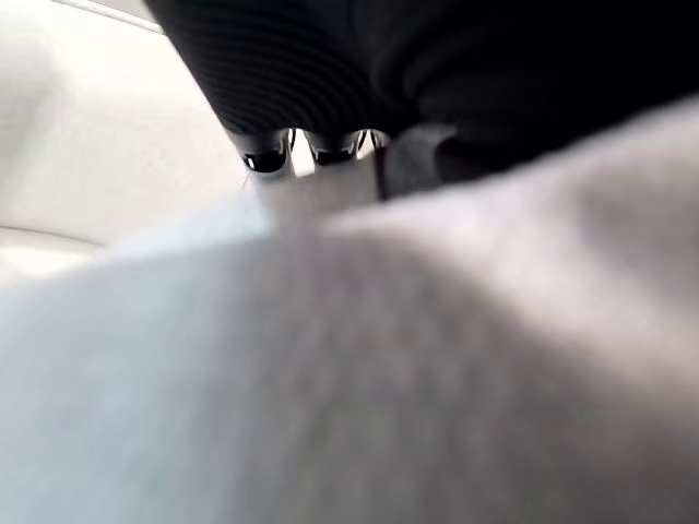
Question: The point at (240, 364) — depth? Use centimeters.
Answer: About 7.5 centimeters

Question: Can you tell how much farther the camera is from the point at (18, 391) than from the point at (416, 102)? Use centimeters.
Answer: About 2.1 centimeters

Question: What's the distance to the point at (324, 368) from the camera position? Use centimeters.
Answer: About 7.1 centimeters

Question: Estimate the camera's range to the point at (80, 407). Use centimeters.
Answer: About 7.7 centimeters

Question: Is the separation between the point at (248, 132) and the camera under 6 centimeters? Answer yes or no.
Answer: No

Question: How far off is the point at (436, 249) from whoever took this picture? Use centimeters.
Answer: About 7.9 centimeters

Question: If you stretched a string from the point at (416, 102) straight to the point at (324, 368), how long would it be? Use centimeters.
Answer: About 5.5 centimeters

